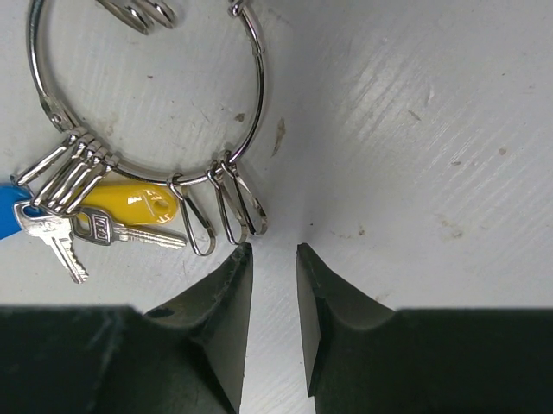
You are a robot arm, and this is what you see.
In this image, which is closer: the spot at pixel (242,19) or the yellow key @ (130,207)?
The spot at pixel (242,19), I think.

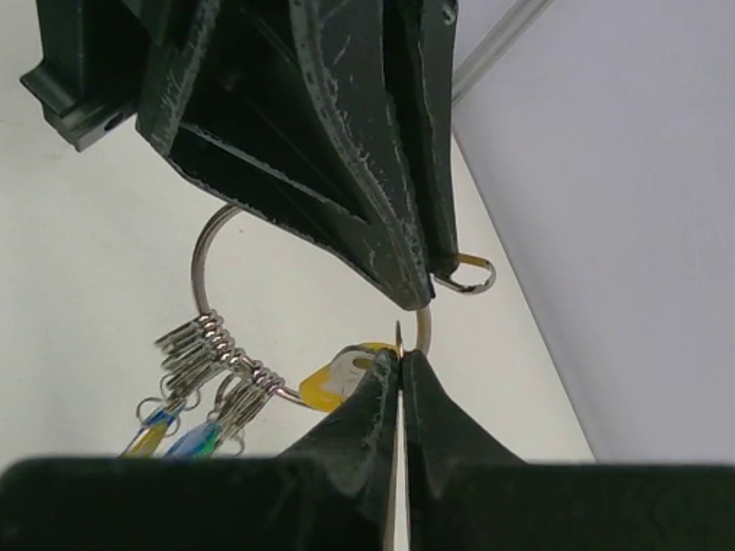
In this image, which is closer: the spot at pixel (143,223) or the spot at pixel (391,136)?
The spot at pixel (391,136), I think.

